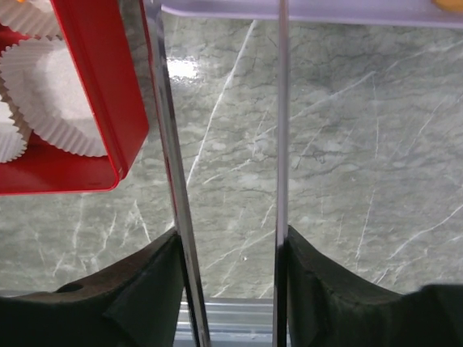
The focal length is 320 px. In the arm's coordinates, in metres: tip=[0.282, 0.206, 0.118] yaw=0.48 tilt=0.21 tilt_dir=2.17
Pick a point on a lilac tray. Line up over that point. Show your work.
Lilac tray: pixel (387, 12)
Where the gripper would land: (242, 128)
Error right in the image: about 0.083 m
Error up in the image: about 0.076 m
Image right, in the arm's axes = (cos(yaw), sin(yaw)) = (cos(0.48), sin(0.48)) = (0.887, 0.462)
Image up, in the arm's axes = (-sin(yaw), cos(yaw)) = (-0.462, 0.887)
Move = error right * image right + error up * image up = 0.083 * (0.887, 0.462) + 0.076 * (-0.462, 0.887) = (0.039, 0.106) m
New position = tip + move = (0.282, 0.206) + (0.039, 0.106) = (0.321, 0.312) m
Distance to move = sqrt(0.039^2 + 0.106^2) = 0.113 m
Lined up before the move (within 0.02 m)? 0.113 >= 0.02, so no
